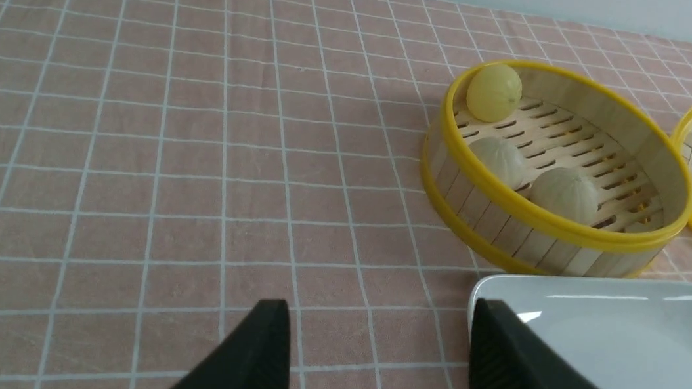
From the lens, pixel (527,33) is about 74.5 centimetres away.
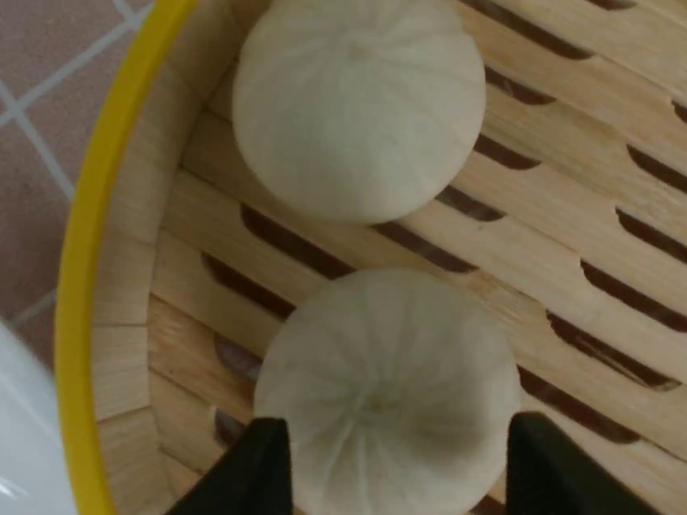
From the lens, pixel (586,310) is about 16.9 centimetres away.
